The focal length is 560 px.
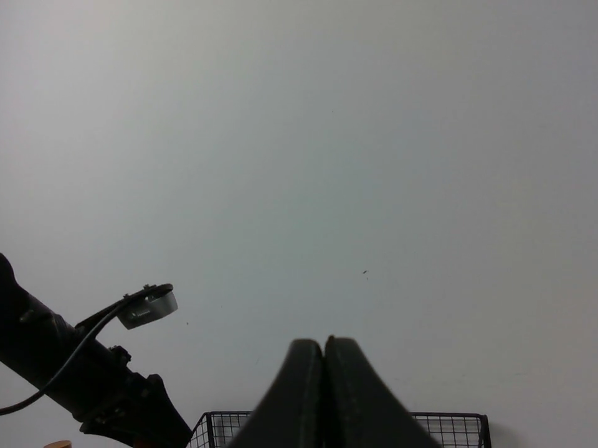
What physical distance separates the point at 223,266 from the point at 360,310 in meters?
0.195

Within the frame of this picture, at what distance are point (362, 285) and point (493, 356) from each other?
0.526 feet

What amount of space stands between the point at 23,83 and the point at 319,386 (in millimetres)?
924

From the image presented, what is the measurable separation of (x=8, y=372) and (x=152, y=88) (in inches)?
21.22

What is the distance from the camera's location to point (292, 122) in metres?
0.689

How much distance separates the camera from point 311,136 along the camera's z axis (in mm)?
679

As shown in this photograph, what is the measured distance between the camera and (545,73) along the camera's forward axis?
56.7cm

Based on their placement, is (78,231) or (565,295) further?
(78,231)

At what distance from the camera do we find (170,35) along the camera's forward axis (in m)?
0.761

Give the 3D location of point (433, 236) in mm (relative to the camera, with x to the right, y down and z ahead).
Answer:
(148, 14, 620)

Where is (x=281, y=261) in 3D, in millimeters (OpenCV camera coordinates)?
(-21, 47, 703)

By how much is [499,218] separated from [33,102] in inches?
27.42

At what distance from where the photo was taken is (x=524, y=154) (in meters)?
0.577

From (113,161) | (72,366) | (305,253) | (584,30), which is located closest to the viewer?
(72,366)

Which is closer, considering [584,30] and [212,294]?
[584,30]

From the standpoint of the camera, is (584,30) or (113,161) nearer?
(584,30)

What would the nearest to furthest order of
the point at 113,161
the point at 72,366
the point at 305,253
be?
the point at 72,366 < the point at 305,253 < the point at 113,161

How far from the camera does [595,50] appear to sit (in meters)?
0.549

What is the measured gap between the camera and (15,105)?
0.886 meters

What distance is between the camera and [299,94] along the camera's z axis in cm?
68.4

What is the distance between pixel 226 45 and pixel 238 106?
80 millimetres

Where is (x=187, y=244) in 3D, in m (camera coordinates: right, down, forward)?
(-0.150, 0.028, 0.763)

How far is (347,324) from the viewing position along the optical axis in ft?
2.191
